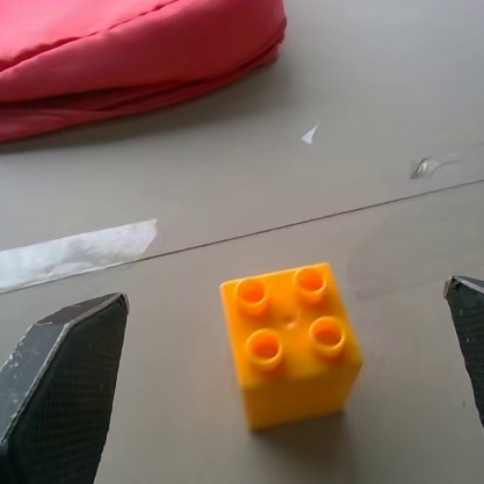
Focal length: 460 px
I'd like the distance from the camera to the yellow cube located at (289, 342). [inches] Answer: Around 4.7 inches.
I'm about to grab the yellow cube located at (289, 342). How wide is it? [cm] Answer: Somewhere near 3.2 centimeters.
